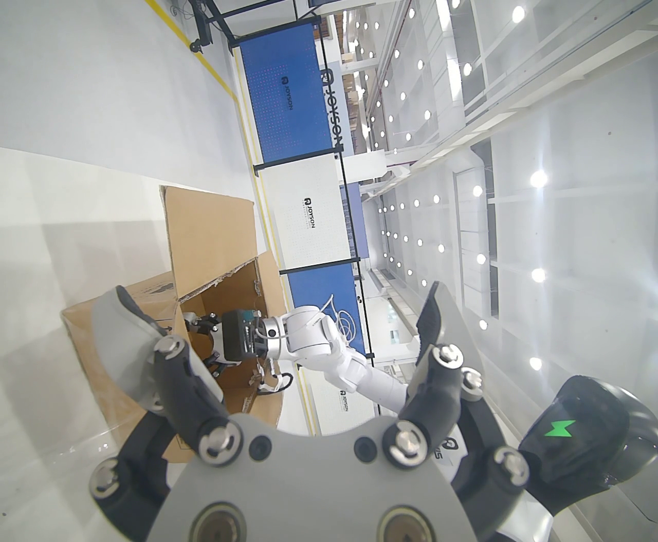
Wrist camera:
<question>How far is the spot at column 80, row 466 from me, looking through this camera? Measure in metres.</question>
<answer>0.259</answer>
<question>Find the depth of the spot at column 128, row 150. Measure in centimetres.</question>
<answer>110.3</answer>
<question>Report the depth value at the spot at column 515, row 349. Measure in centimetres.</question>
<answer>459.2</answer>
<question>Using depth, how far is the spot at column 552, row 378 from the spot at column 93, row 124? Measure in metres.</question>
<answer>6.023</answer>
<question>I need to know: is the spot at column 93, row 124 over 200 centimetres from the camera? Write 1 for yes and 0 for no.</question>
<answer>0</answer>
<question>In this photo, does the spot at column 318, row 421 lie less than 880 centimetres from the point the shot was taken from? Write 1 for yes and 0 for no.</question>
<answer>1</answer>
